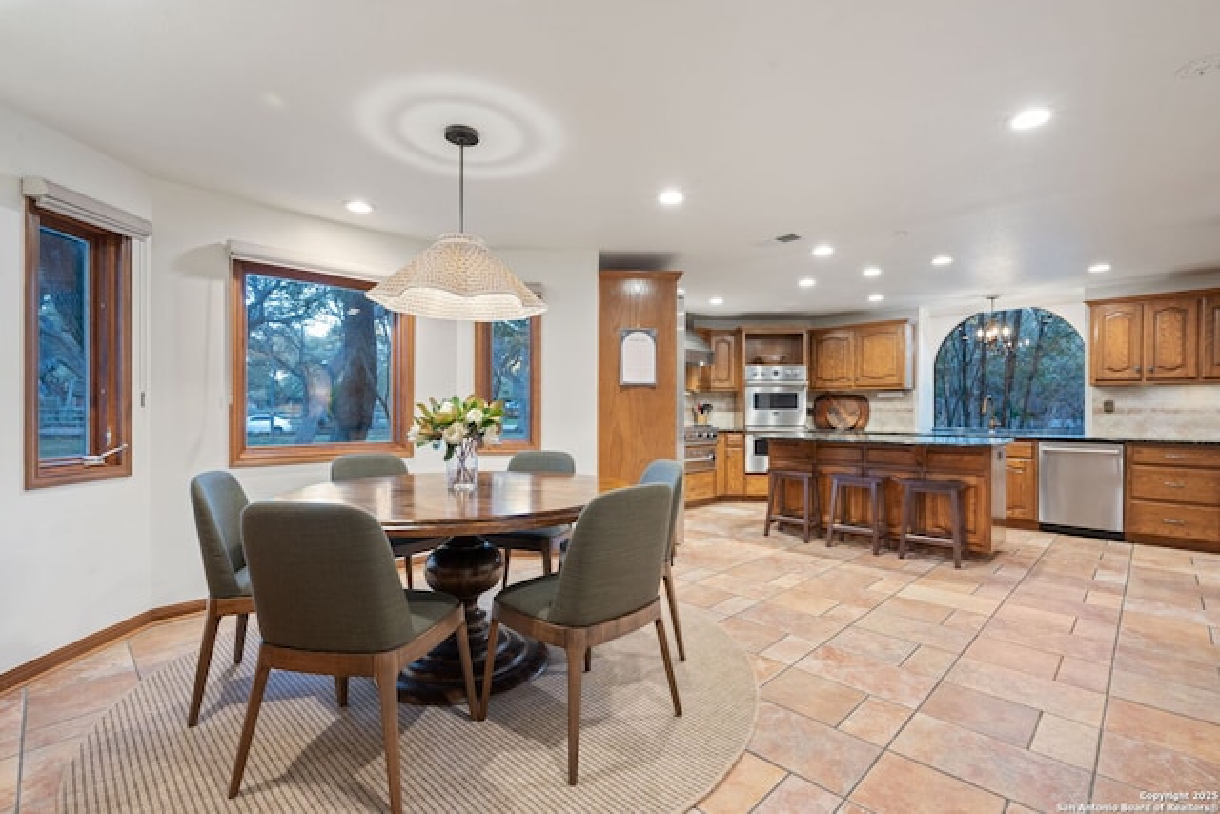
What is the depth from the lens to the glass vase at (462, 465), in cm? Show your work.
Edges: (464, 439), (464, 492)
Physical size across the view ≈ 24.1 cm
Size in pixels = 492 - 439 = 53 px
Focal length ≈ 570 px
Depth = focal length · physical size / size in pixels = 570 · 24.1 / 53 = 259.2 cm
